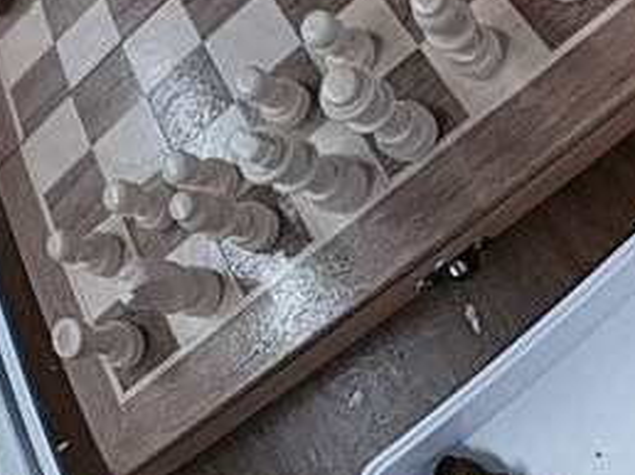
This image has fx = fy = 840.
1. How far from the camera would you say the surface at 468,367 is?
Around 25.4 cm.
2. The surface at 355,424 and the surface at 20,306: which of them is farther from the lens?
The surface at 20,306.
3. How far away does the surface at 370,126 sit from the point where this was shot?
Around 22.0 cm.
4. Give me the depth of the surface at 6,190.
Around 33.6 cm.
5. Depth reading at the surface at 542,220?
Around 24.9 cm.
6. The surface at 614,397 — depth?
Around 22.6 cm.
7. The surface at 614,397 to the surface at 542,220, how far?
Around 5.9 cm.
